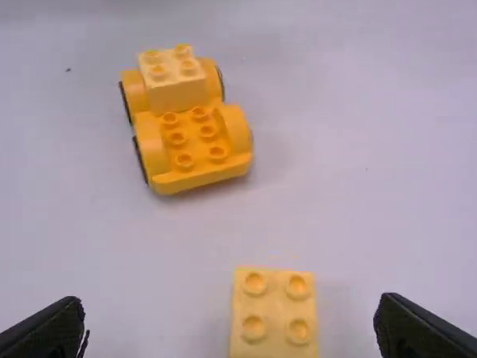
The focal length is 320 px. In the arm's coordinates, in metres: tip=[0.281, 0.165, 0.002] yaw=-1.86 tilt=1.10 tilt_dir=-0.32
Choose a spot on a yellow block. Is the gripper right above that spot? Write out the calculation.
Yellow block: pixel (172, 78)
Where the gripper would land: (230, 330)
Error right in the picture ~ -0.032 m
Error up in the picture ~ 0.124 m
Picture right, in the arm's axes = (cos(yaw), sin(yaw)) = (cos(-1.86), sin(-1.86)) = (-0.285, -0.958)
Picture up, in the arm's axes = (-sin(yaw), cos(yaw)) = (0.958, -0.285)
Move = error right * picture right + error up * picture up = -0.032 * (-0.285, -0.958) + 0.124 * (0.958, -0.285) = (0.128, -0.005) m
New position = tip + move = (0.281, 0.165) + (0.128, -0.005) = (0.409, 0.160) m
Distance to move = sqrt(0.128**2 + (-0.005)**2) = 0.128 m
Lined up (within 0.02 m)? 0.128 >= 0.02, so no
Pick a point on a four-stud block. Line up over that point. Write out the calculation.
Four-stud block: pixel (275, 339)
Where the gripper would land: (230, 330)
Error right in the picture ~ 0.016 m
Error up in the picture ~ -0.004 m
Picture right, in the arm's axes = (cos(yaw), sin(yaw)) = (cos(-1.86), sin(-1.86)) = (-0.285, -0.958)
Picture up, in the arm's axes = (-sin(yaw), cos(yaw)) = (0.958, -0.285)
Move = error right * picture right + error up * picture up = 0.016 * (-0.285, -0.958) + (-0.004) * (0.958, -0.285) = (-0.008, -0.014) m
New position = tip + move = (0.281, 0.165) + (-0.008, -0.014) = (0.273, 0.151) m
Distance to move = sqrt((-0.008)**2 + (-0.014)**2) = 0.016 m
Lined up before moving (within 0.02 m)? 0.016 < 0.02, so yes
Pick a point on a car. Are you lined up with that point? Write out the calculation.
Car: pixel (201, 149)
Where the gripper would land: (230, 330)
Error right in the picture ~ -0.015 m
Error up in the picture ~ 0.089 m
Picture right, in the arm's axes = (cos(yaw), sin(yaw)) = (cos(-1.86), sin(-1.86)) = (-0.285, -0.958)
Picture up, in the arm's axes = (-sin(yaw), cos(yaw)) = (0.958, -0.285)
Move = error right * picture right + error up * picture up = -0.015 * (-0.285, -0.958) + 0.089 * (0.958, -0.285) = (0.090, -0.011) m
New position = tip + move = (0.281, 0.165) + (0.090, -0.011) = (0.371, 0.154) m
Distance to move = sqrt(0.090**2 + (-0.011)**2) = 0.091 m
Lined up (within 0.02 m)? 0.091 >= 0.02, so no
